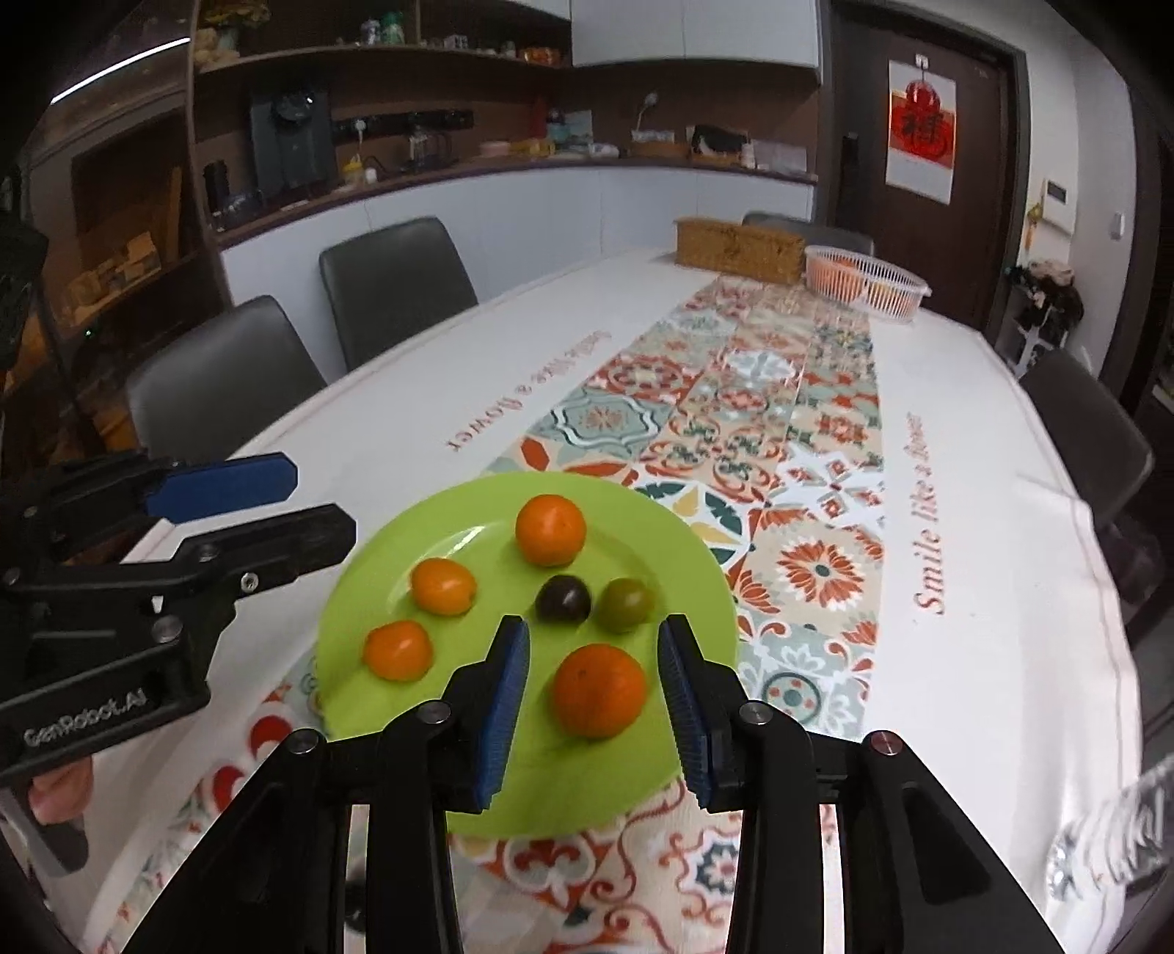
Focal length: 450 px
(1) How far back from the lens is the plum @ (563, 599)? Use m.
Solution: I'd estimate 0.219 meters.
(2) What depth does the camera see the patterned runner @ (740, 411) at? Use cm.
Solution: About 39.2 centimeters.
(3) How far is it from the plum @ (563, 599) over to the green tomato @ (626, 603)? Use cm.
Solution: The distance is about 3.1 centimeters.
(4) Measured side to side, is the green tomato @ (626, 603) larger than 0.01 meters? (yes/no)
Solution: yes
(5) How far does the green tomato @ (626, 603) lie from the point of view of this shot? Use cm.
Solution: The camera is 21.5 centimeters from the green tomato @ (626, 603).
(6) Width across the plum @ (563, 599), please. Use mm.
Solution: About 28 millimeters.
